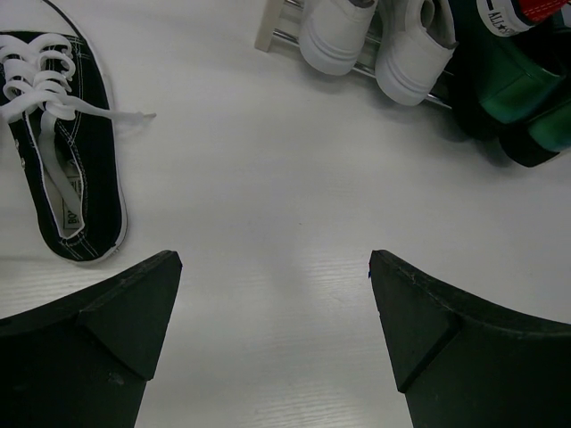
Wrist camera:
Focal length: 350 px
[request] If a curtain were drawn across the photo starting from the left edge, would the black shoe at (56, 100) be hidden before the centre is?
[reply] yes
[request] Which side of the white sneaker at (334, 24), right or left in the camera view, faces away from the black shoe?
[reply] right
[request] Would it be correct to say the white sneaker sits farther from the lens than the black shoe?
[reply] yes
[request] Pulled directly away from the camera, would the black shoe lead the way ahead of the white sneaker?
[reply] no
